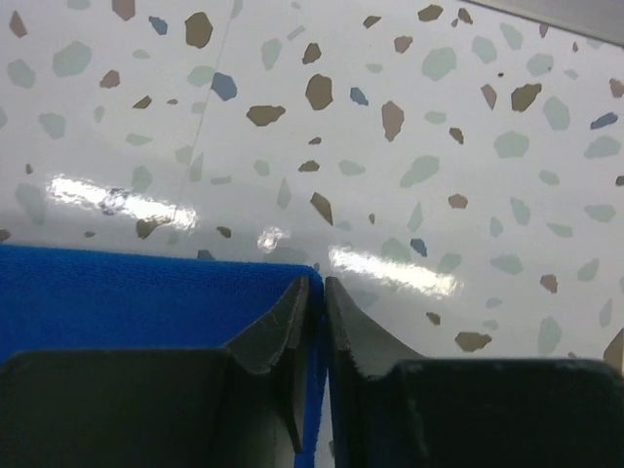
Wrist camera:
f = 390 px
From the hand's current position, the blue towel at (65,299) is to the left.
The along-axis distance from the fingertips to the blue towel at (65,299) works out to 0.5 inches.
